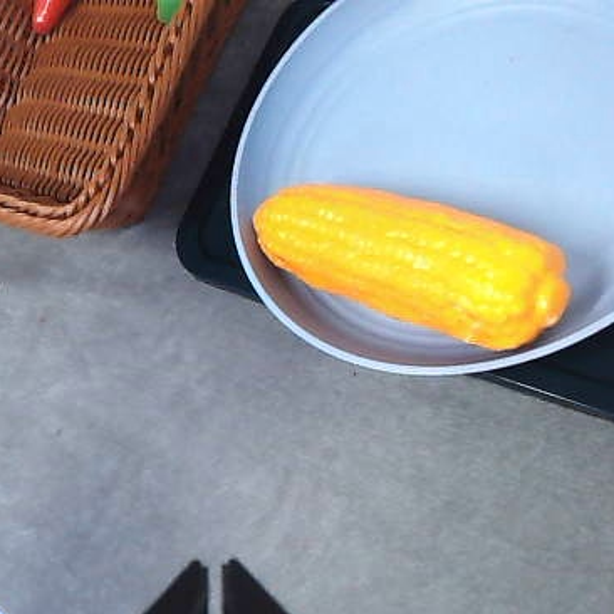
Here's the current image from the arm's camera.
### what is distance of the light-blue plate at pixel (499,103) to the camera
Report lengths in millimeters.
Roughly 327 mm from the viewpoint.

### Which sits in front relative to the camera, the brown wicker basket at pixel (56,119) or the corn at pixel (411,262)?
Should be the corn.

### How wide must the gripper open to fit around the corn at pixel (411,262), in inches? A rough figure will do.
It's about 2 in across.

